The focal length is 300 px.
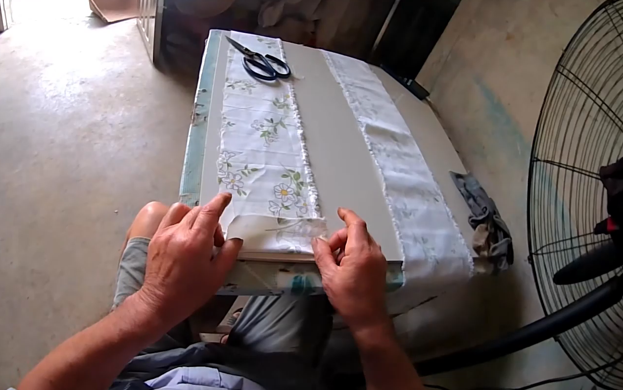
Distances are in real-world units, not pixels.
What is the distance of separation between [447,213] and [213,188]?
0.429m

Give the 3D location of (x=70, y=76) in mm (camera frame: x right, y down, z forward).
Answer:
(-1272, -646, 1144)

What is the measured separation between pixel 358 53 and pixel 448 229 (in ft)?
5.116

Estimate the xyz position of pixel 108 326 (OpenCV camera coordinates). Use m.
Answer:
(-0.199, 0.135, 0.231)

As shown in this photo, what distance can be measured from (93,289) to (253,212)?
765 millimetres

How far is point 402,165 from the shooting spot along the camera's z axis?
573mm

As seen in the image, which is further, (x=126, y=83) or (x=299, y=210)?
(x=126, y=83)

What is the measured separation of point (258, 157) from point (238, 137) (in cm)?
4.8

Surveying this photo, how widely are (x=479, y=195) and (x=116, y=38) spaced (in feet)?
6.884

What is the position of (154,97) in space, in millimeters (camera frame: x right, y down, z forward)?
(-769, -491, 1295)

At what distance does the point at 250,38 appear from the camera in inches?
26.13

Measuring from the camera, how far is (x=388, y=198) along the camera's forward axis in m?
0.502

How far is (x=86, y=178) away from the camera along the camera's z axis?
0.928 metres

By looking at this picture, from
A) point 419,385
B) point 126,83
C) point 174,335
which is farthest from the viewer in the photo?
point 126,83

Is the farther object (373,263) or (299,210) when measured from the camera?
(299,210)

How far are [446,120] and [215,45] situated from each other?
2.417ft

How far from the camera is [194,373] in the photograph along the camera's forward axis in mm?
352

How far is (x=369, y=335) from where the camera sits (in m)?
0.312

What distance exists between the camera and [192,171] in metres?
0.400

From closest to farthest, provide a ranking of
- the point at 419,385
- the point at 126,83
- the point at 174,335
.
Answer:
the point at 419,385, the point at 174,335, the point at 126,83

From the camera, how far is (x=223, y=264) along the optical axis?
1.027ft

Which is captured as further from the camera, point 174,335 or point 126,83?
point 126,83

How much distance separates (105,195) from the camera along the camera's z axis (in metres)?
0.923
